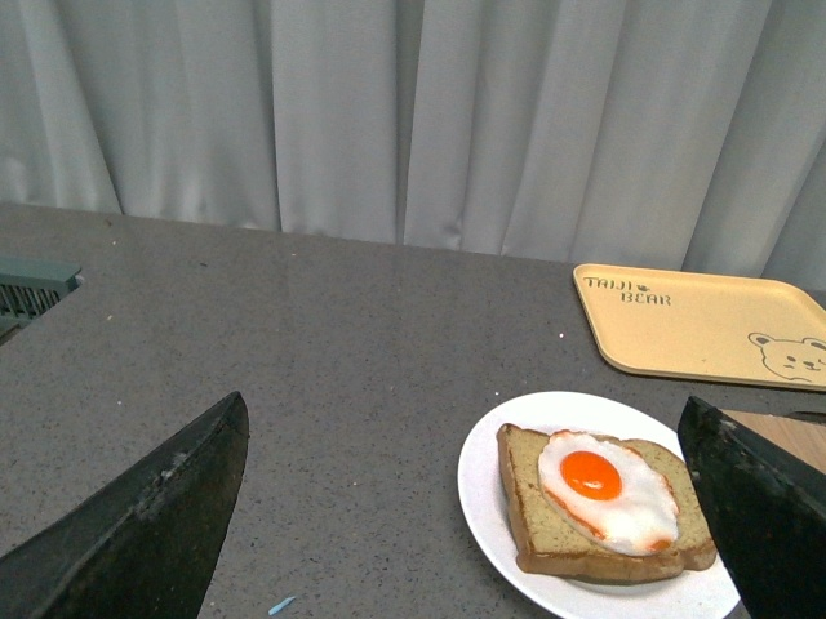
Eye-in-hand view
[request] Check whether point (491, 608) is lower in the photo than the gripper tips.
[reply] Yes.
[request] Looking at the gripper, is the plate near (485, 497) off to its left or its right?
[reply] Right.
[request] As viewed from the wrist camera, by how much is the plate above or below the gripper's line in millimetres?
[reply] Down by 230 mm.
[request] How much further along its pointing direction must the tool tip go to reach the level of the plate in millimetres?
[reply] 176 mm.
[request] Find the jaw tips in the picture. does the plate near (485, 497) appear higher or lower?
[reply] Lower.
